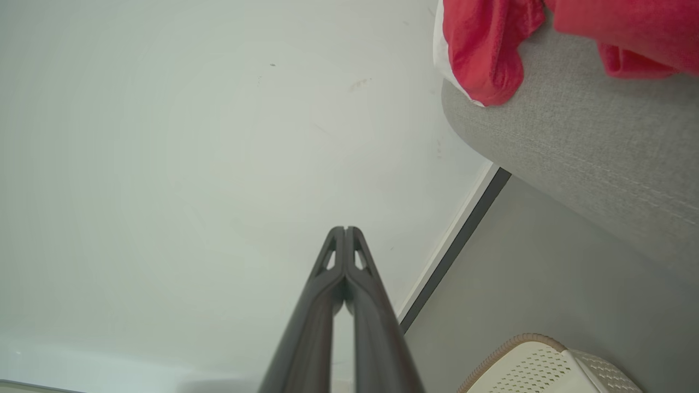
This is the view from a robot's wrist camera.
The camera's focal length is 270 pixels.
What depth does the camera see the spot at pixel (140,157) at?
It's 54.3 centimeters away.
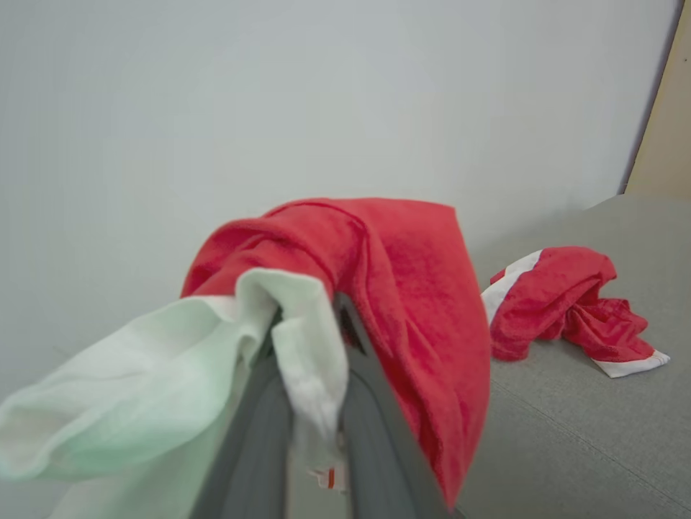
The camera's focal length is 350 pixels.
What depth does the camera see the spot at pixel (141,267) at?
It's 44.5 centimeters away.
